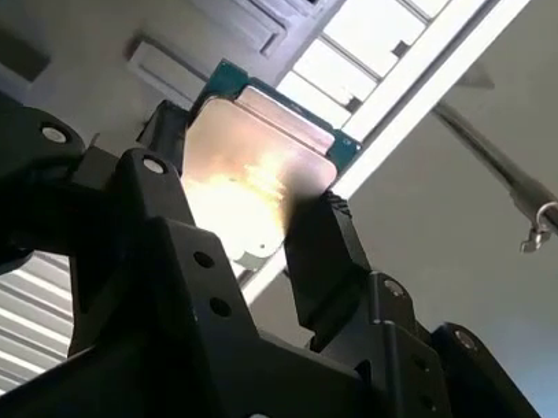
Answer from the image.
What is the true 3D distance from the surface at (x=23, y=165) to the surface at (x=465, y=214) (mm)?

around 1388 mm

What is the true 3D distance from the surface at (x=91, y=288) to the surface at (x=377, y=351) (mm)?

around 52 mm

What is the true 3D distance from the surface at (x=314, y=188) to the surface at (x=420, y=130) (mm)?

around 1153 mm

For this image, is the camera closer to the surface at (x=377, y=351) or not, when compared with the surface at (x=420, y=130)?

yes

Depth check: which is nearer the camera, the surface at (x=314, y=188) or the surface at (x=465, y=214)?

the surface at (x=314, y=188)

